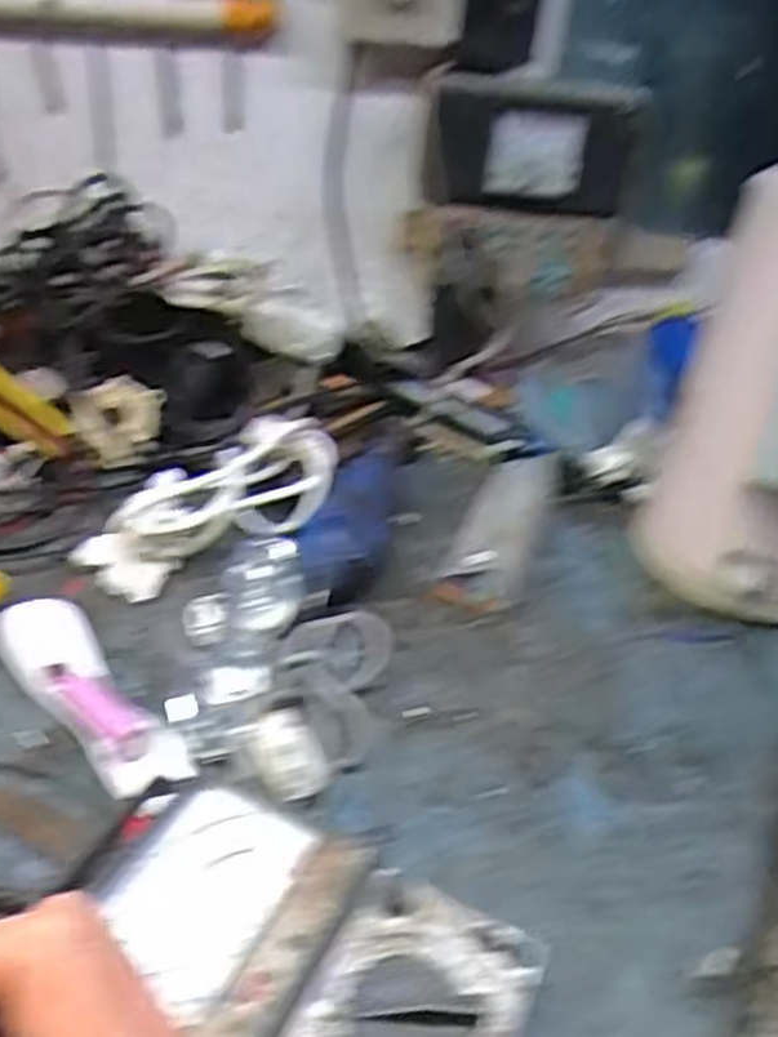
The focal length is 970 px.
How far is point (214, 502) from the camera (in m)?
0.620
